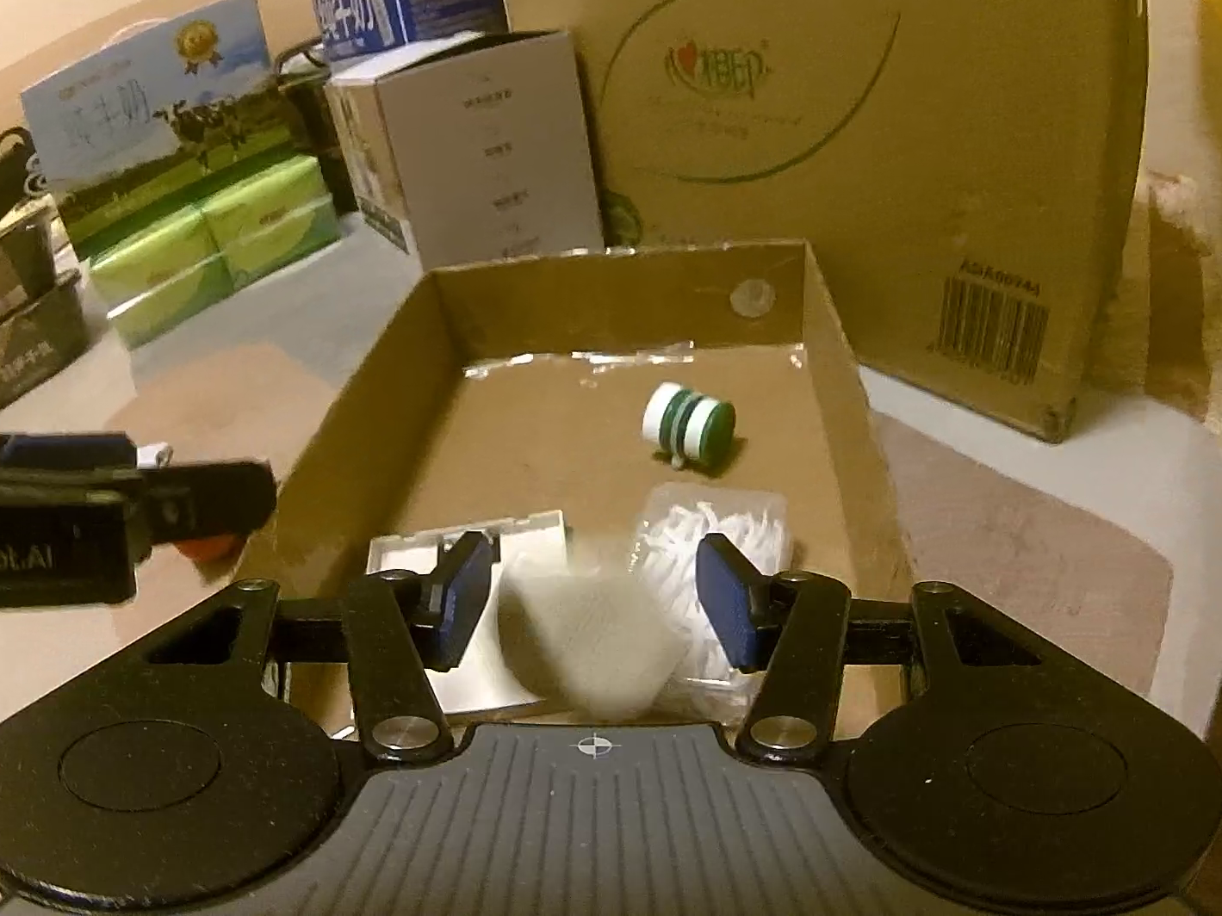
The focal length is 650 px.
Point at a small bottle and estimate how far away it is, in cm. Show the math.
Position in the image: (688, 423)
Edge pixels: (644, 413), (731, 446)
Size in the image = √((731 − 644)² + (446 − 413)²) = 93 px
Real size ≈ 4.2 cm
Depth = focal length × real size ÷ size in the image = 650 × 4.2 ÷ 93 = 29.4 cm
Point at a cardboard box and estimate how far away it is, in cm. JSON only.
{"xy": [463, 136], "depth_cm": 35.5}
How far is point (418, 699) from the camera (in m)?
0.06
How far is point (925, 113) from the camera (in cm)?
23.1
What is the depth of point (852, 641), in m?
0.09
